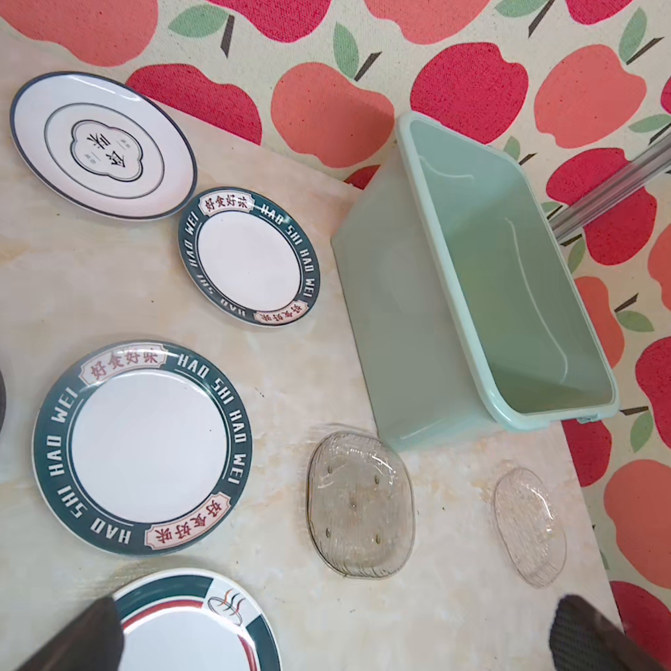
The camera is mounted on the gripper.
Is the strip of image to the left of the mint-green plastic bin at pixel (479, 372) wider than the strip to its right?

Yes.

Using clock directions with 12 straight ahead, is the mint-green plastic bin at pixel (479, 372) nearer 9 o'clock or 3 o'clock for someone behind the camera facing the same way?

3 o'clock.

